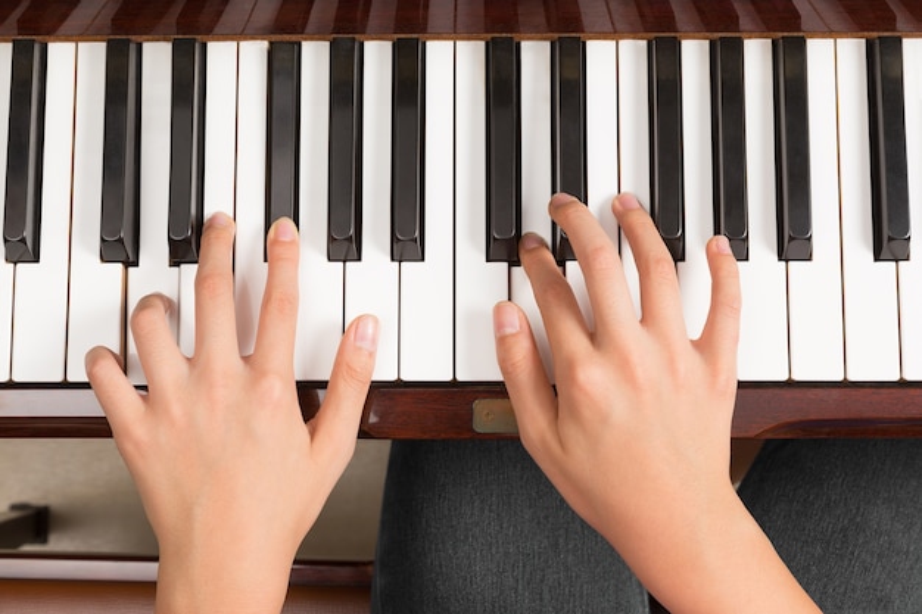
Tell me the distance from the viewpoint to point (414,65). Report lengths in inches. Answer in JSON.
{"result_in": 21.0}
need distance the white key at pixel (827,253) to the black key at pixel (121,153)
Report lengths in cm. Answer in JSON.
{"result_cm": 30.7}
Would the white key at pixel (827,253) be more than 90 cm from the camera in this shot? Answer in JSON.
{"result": false}
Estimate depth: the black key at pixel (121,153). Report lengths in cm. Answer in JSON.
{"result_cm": 53.1}
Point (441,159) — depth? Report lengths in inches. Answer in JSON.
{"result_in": 21.0}
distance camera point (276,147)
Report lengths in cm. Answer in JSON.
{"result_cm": 53.0}
